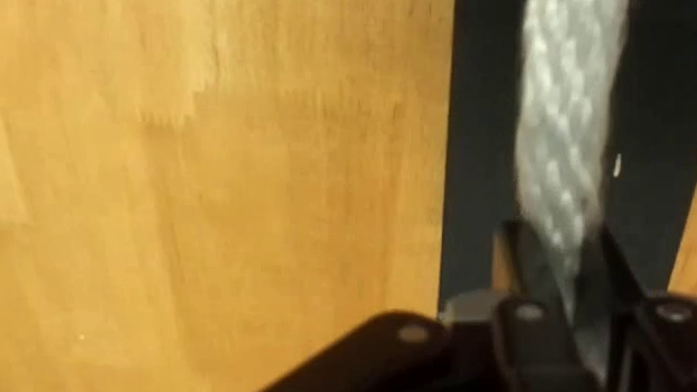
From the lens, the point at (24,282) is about 38 centimeters away.
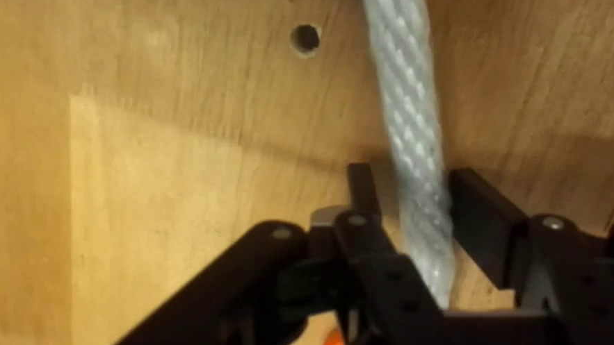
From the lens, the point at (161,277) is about 22 centimeters away.
